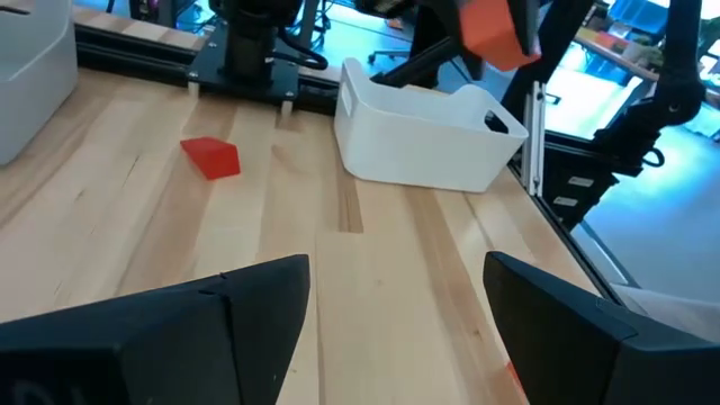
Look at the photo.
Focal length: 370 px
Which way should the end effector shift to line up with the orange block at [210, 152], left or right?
Pretty sure it's left.
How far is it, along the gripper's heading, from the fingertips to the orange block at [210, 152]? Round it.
0.23 m in the pointing direction.
